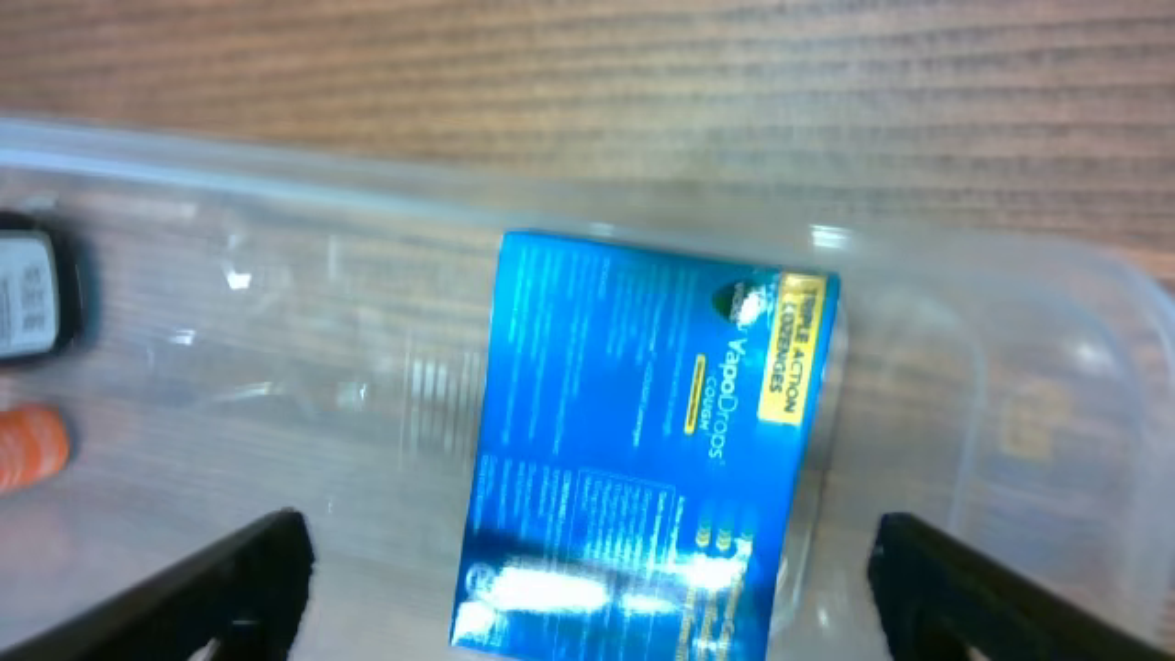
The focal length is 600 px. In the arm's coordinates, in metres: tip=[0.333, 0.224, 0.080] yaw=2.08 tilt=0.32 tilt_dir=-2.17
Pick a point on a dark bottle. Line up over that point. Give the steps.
Dark bottle: pixel (43, 292)
Going straight down, the gripper lands at: (625, 404)
Error right in the image ≈ -0.194 m
Error up in the image ≈ 0.030 m
Image right, in the arm's axes = (cos(yaw), sin(yaw)) = (cos(2.08), sin(2.08)) = (-0.487, 0.873)
Image up, in the arm's axes = (-sin(yaw), cos(yaw)) = (-0.873, -0.487)
Move = error right * image right + error up * image up = -0.194 * (-0.487, 0.873) + 0.030 * (-0.873, -0.487) = (0.068, -0.184) m
Goal = tip + move = (0.333, 0.224) + (0.068, -0.184) = (0.401, 0.040) m
Distance to move = sqrt(0.068^2 + (-0.184)^2) = 0.196 m
Lined up before moving (within 0.02 m)? 0.196 >= 0.02, so no
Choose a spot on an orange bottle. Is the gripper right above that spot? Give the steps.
Orange bottle: pixel (33, 437)
Going straight down, the gripper lands at: (625, 404)
Error right in the image ≈ -0.206 m
Error up in the image ≈ -0.021 m
Image right, in the arm's axes = (cos(yaw), sin(yaw)) = (cos(2.08), sin(2.08)) = (-0.487, 0.873)
Image up, in the arm's axes = (-sin(yaw), cos(yaw)) = (-0.873, -0.487)
Move = error right * image right + error up * image up = -0.206 * (-0.487, 0.873) + (-0.021) * (-0.873, -0.487) = (0.119, -0.170) m
Goal = tip + move = (0.333, 0.224) + (0.119, -0.170) = (0.452, 0.054) m
Distance to move = sqrt(0.119^2 + (-0.170)^2) = 0.208 m
Lined up (within 0.02 m)? 0.208 >= 0.02, so no
